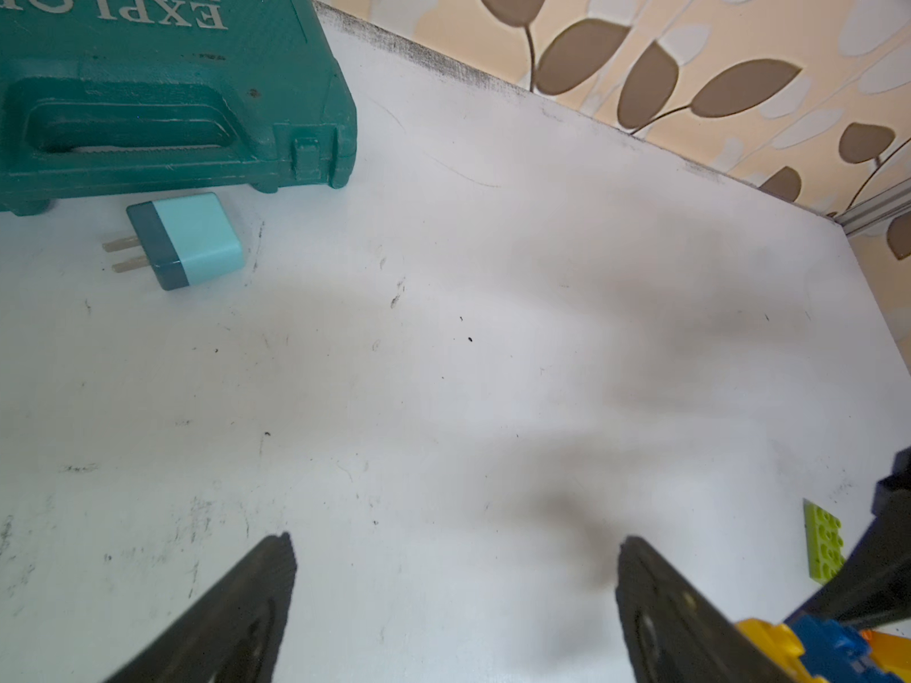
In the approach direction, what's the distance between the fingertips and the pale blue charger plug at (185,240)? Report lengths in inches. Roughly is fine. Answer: Looks like 6 in.
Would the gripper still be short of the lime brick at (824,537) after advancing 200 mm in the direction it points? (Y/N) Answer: N
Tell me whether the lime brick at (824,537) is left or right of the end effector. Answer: From what I can see, right.
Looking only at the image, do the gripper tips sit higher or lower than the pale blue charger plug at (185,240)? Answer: The gripper tips are lower in the image.
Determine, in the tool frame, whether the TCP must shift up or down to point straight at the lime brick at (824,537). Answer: Move down.
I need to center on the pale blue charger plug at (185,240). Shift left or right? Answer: My answer: left.
